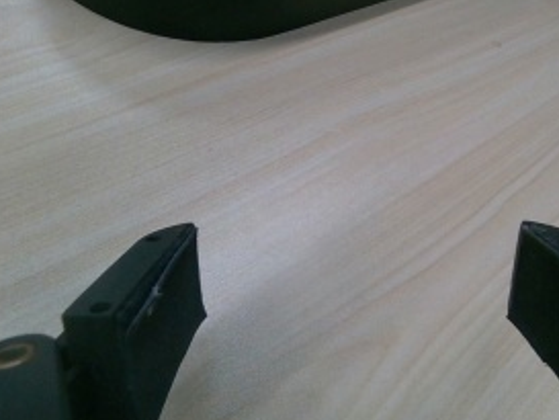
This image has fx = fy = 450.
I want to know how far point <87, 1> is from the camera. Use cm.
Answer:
18.6cm.
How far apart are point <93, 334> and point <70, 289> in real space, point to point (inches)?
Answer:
3.0in.
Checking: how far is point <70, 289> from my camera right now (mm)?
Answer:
134mm.
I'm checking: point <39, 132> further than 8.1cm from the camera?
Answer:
Yep.
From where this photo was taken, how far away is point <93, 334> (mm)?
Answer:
65mm.
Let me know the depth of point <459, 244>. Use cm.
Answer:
16.5cm.
